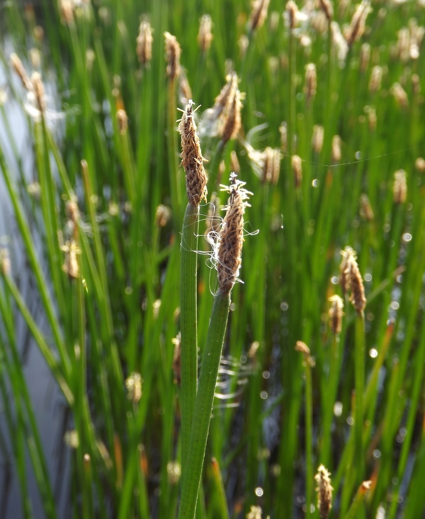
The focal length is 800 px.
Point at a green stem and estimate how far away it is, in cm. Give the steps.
Pixel: (188, 324)
Edge pixels: (184, 469), (190, 203)
Size in the image = √((190 - 184)² + (469 - 203)²) = 266 px
True size ≈ 5.0 cm
Distance from the camera = focal length · true size / size in the image = 800 · 5.0 / 266 = 15.0 cm
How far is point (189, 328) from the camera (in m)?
0.150
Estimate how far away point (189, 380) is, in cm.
15.6
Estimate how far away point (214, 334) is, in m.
0.139
